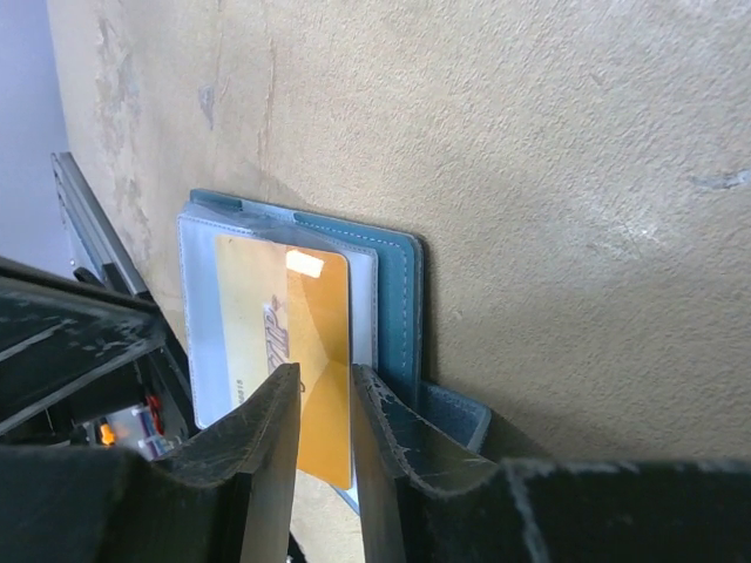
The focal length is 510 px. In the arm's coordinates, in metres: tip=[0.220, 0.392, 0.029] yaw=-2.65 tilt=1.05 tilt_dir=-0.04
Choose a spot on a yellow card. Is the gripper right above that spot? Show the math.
Yellow card: at (284, 282)
Where the gripper would land: (342, 372)
Offset right in the image ~ -0.024 m
Offset up in the image ~ 0.022 m
Image right, in the arm's axes = (cos(yaw), sin(yaw)) = (cos(-2.65), sin(-2.65)) = (-0.882, -0.472)
Image up, in the arm's axes = (-sin(yaw), cos(yaw)) = (0.472, -0.882)
Move = offset right * image right + offset up * image up = -0.024 * (-0.882, -0.472) + 0.022 * (0.472, -0.882) = (0.032, -0.008) m
New position = tip + move = (0.220, 0.392) + (0.032, -0.008) = (0.252, 0.384) m
Length of the move = sqrt(0.032**2 + (-0.008)**2) = 0.033 m
Lined up (within 0.02 m)? 0.033 >= 0.02, so no
